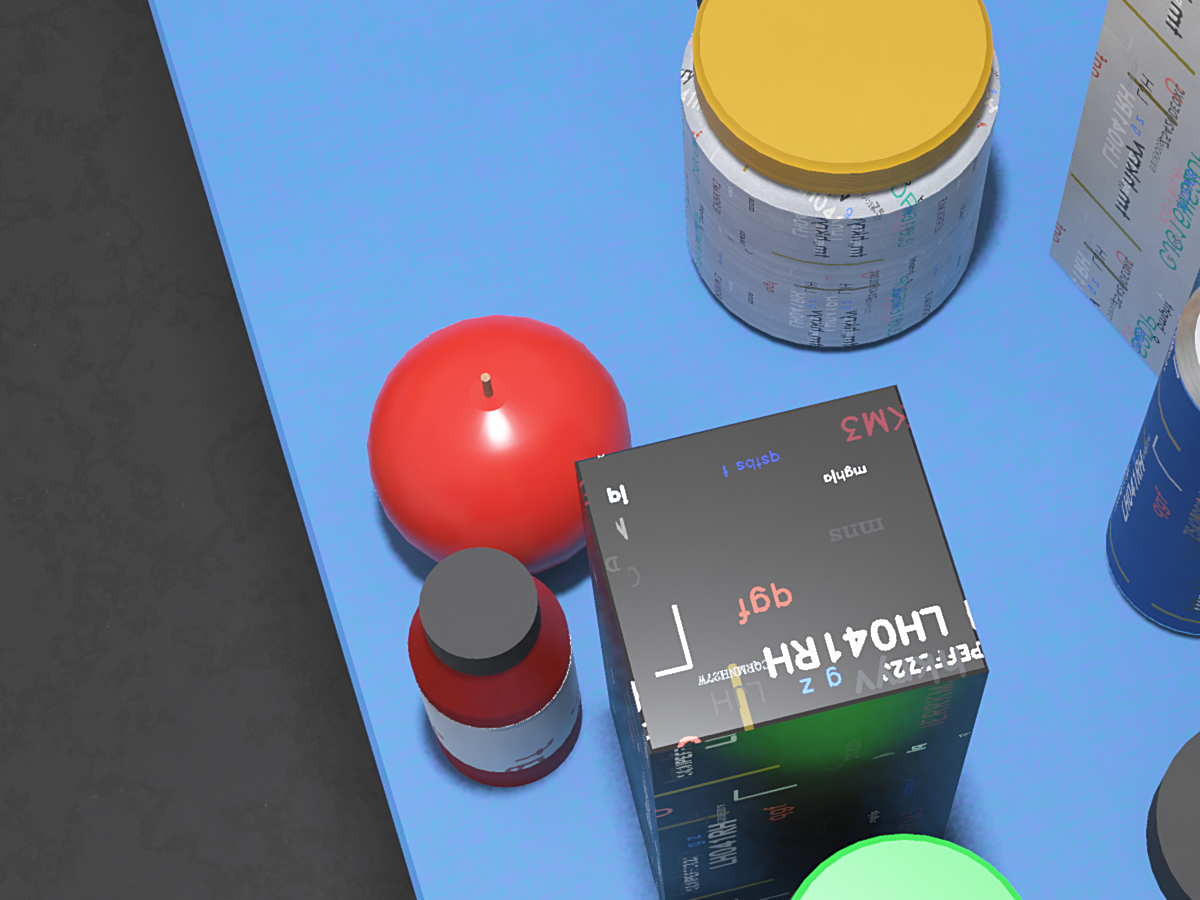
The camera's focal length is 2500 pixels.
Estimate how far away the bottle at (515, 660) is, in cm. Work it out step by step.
Real size ≈ 4.1 cm
Edge pixels: (419, 688), (571, 645)
Apparent size = √((571 - 419)² + (688 - 645)²) = 158 px
Distance from the camera = focal length × real size / apparent size = 2500 × 4.1 / 158 = 64.9 cm
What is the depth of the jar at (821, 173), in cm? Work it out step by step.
Real size ≈ 8.5 cm
Edge pixels: (684, 173), (985, 173)
Apparent size = 985 - 684 = 301 px
Distance from the camera = focal length × real size / apparent size = 2500 × 8.5 / 301 = 70.6 cm
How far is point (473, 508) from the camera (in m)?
0.68
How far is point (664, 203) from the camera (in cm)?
77.8
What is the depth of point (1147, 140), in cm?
66.6
